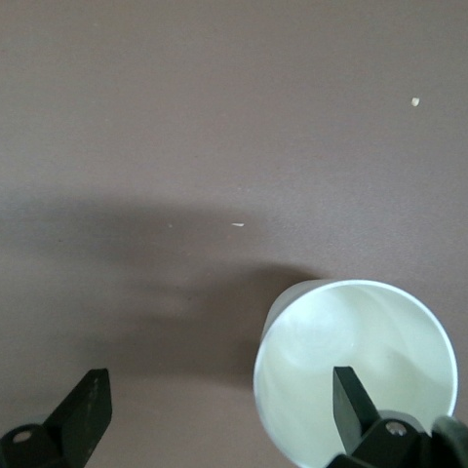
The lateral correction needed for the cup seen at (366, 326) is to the right.
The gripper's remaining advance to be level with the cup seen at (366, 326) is 3.4 centimetres.
